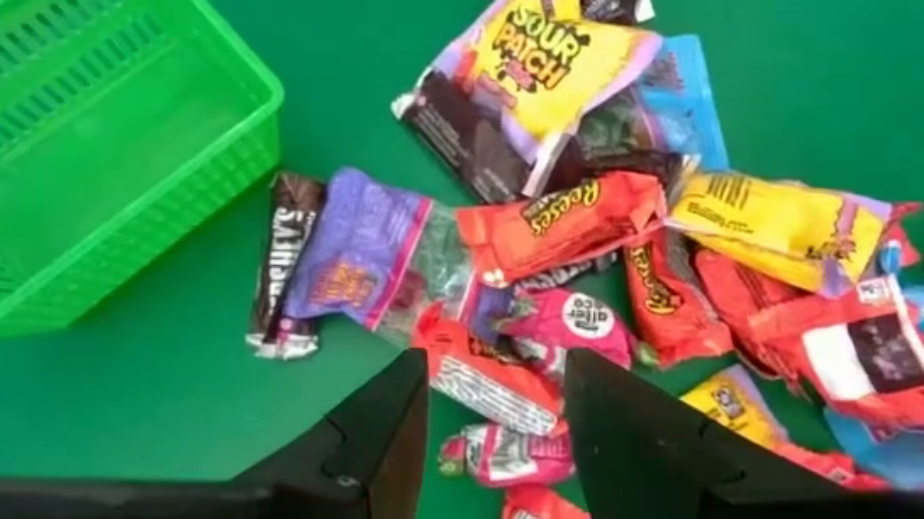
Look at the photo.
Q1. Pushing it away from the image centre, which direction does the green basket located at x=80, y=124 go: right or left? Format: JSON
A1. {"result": "left"}

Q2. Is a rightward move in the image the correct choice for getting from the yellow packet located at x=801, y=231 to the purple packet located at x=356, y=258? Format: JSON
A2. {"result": "no"}

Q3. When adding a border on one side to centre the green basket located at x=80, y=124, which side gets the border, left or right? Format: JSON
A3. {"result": "left"}

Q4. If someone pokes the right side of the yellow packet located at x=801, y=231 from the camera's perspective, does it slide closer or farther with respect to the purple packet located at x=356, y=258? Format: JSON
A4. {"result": "closer"}

